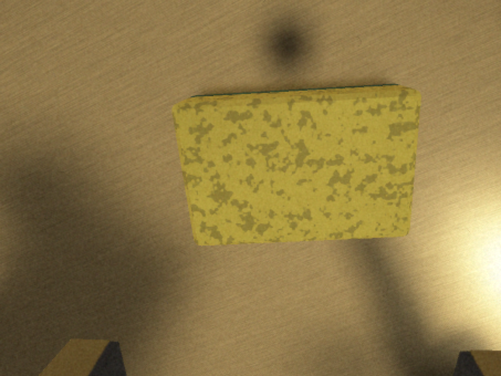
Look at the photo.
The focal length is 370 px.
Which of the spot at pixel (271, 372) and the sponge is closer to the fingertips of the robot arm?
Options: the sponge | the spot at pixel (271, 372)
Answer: the sponge
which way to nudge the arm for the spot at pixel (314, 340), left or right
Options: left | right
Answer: right
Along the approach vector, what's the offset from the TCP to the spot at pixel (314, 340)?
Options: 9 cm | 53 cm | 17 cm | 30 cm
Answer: 9 cm
